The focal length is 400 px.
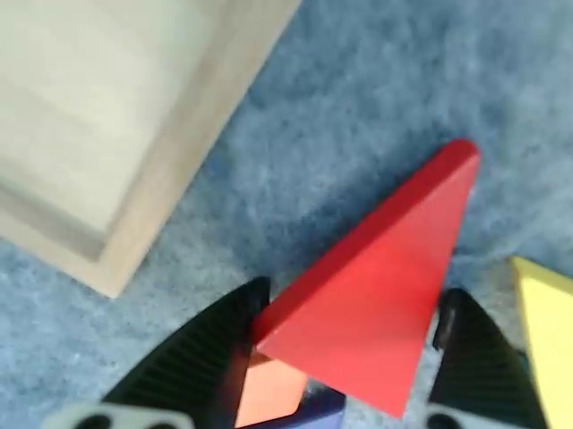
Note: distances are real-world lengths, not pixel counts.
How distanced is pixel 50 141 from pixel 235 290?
0.171ft

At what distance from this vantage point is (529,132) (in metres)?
0.06

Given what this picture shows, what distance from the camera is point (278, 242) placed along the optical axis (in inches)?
3.52

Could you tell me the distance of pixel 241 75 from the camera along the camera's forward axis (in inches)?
2.61

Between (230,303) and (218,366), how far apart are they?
0.02 m

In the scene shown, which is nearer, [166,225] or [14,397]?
[166,225]

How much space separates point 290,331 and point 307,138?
4.6 cm

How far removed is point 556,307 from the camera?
0.271ft

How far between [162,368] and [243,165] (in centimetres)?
4.5

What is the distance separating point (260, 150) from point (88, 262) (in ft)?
0.17

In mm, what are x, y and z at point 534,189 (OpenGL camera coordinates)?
(40, 4, -68)

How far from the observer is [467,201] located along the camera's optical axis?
7.4cm

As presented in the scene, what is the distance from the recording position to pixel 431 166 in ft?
0.24

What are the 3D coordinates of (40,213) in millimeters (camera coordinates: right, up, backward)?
(-60, 0, -94)

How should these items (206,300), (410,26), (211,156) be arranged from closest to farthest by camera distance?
1. (410,26)
2. (211,156)
3. (206,300)

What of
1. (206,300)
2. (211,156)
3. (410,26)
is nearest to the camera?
(410,26)

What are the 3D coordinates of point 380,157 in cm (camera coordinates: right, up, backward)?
(1.5, 1.0, -7.2)

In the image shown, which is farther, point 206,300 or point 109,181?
point 206,300

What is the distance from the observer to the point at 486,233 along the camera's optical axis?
0.249 ft

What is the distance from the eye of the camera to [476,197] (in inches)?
2.84

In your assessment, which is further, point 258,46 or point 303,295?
point 303,295

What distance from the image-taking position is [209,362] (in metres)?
0.09
